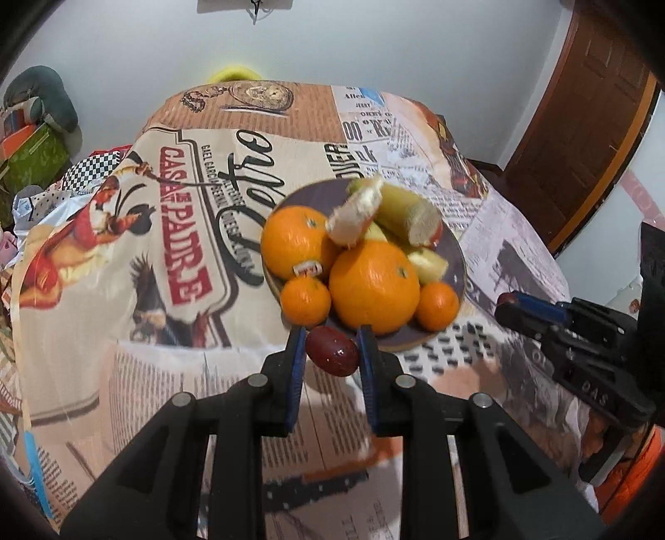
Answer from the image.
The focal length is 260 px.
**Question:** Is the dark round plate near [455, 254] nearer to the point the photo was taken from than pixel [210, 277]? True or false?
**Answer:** false

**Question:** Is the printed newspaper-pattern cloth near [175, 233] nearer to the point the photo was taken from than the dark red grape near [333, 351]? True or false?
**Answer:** false

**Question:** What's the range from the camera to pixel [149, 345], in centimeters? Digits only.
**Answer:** 14.8

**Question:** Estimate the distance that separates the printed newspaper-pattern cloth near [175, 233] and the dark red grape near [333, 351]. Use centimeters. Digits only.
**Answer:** 19.7

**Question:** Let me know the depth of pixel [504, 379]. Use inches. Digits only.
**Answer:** 7.2

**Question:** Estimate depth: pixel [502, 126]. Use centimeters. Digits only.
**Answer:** 146.5

